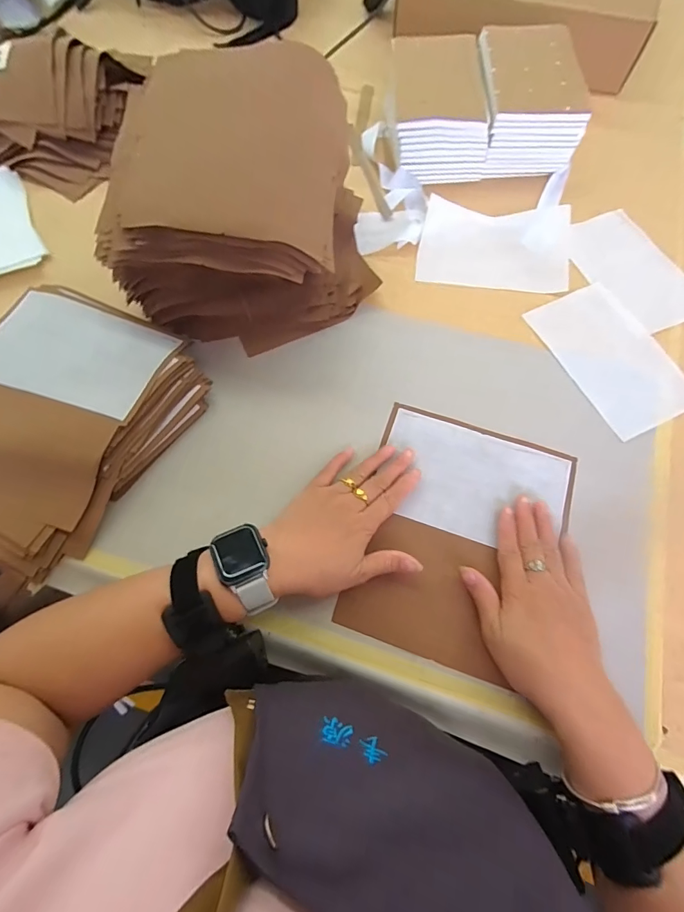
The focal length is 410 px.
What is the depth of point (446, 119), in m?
0.511
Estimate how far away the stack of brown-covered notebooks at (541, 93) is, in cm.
54.3
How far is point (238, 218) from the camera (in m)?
0.381
